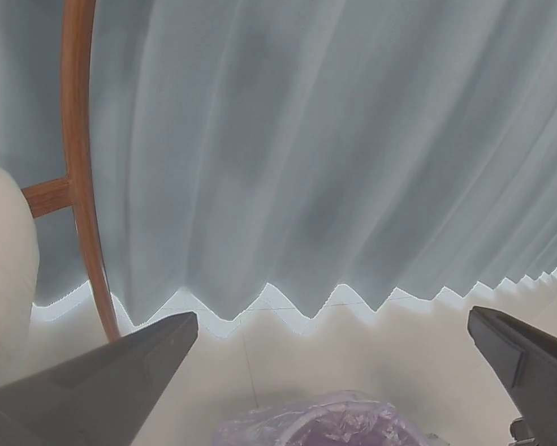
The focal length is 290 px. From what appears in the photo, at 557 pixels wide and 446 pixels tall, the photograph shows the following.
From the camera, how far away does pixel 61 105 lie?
9.20 inches

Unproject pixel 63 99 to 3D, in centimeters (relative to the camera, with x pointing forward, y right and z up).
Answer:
(22.9, -20.6, 10.4)

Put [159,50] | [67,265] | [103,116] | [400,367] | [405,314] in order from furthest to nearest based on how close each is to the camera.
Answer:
[405,314], [400,367], [67,265], [103,116], [159,50]

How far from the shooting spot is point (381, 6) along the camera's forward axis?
0.326 meters

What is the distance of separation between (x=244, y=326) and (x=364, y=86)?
0.604m

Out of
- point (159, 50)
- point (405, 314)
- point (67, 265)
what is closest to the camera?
point (159, 50)

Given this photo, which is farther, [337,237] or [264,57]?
[337,237]

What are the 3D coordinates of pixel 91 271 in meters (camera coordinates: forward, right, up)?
(0.385, -0.260, -0.074)

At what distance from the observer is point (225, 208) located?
0.488 m

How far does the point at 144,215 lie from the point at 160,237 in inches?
2.78

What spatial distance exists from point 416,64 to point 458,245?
0.565 metres

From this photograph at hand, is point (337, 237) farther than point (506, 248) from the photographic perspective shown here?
No

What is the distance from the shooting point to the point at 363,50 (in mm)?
370

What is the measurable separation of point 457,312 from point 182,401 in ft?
2.812

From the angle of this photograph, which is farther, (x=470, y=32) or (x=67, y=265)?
(x=67, y=265)

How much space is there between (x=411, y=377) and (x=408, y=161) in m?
0.567

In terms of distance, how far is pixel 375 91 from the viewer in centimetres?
42.9

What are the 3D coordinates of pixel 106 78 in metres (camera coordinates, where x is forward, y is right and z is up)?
(0.307, -0.215, 0.164)

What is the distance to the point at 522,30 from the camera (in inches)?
13.51

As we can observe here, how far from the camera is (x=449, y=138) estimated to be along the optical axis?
0.510 meters

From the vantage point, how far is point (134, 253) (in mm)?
454

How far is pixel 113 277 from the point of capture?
0.549 metres

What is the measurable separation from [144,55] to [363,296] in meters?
0.760
